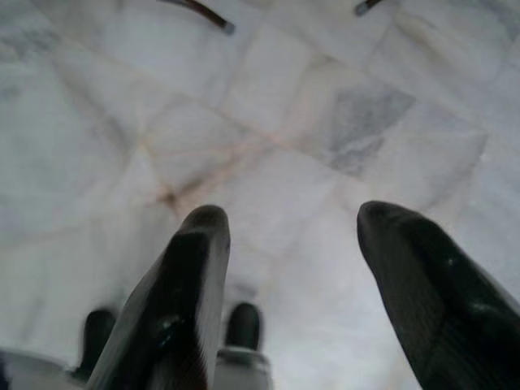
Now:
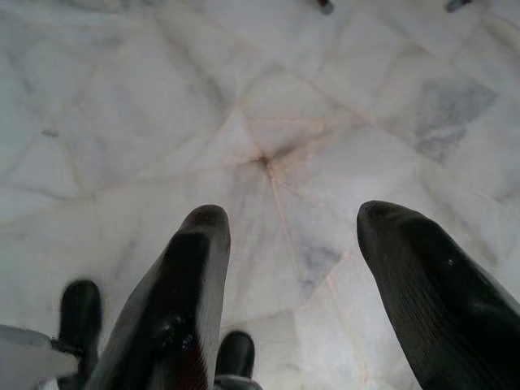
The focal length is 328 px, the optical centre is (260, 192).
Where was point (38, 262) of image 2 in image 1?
out of view
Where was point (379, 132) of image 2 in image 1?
[290, 152]
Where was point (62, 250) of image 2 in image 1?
out of view
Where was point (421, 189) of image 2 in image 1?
[336, 208]
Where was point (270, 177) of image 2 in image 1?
[178, 215]
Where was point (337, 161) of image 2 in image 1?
[247, 189]
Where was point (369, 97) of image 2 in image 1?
[279, 117]
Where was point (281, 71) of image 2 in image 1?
[186, 100]
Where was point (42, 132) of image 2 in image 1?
out of view
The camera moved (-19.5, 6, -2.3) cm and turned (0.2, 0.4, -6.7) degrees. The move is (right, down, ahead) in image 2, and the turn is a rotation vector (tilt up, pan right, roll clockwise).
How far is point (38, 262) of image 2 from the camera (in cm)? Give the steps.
In image 1: out of view, so can't triangulate
Estimated depth: about 61.2 cm
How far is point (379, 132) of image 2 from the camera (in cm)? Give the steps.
In image 1: (290, 152)
Lens distortion: small
With the camera's turn undone = (290, 152) rotated by (-0.2, -0.4, 6.7) degrees = (292, 157)
Disparity in x = 292 - 379 = -87 px
Pixels from centre = 292 - 260 = 32 px
Depth = (focal length * move right - pixels from centre * move ahead) / disparity = (328 * (-19.5) - 32 * (-2.3)) / (-87) = (-6396 - (-73.6)) / (-87) = -6322.4 / (-87) = 72.7 cm
